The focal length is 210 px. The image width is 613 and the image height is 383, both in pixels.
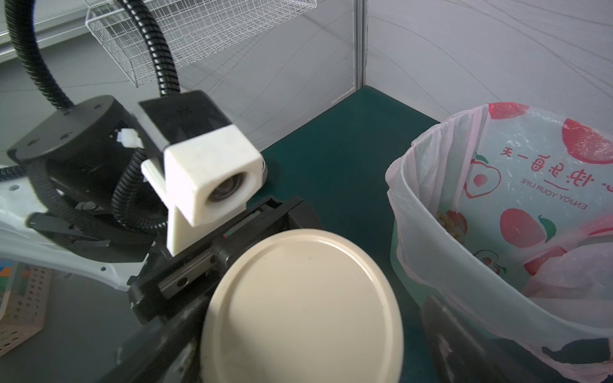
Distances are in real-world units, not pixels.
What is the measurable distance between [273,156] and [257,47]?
284 mm

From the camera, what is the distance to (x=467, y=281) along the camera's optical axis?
0.633 feet

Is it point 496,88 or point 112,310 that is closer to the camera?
point 112,310

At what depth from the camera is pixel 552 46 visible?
1.300 feet

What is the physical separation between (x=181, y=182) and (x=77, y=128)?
10.9 cm

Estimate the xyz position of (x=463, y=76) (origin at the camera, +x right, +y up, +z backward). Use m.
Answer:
(0.377, 0.259, -0.545)

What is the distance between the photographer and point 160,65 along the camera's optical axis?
11.3cm

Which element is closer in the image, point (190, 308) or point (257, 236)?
point (190, 308)

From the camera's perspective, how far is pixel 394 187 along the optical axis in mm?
260

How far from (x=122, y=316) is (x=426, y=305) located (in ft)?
2.005

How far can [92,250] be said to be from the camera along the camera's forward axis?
18.3 centimetres

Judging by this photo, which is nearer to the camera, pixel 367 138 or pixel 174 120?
pixel 174 120

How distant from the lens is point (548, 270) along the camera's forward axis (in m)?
0.254

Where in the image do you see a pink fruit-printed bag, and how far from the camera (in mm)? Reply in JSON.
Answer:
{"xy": [530, 172], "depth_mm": 284}

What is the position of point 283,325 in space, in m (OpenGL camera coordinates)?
(-0.013, -0.053, -0.088)

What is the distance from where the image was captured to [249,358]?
0.265 feet

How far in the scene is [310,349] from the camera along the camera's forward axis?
0.276 feet

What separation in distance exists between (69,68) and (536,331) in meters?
0.763
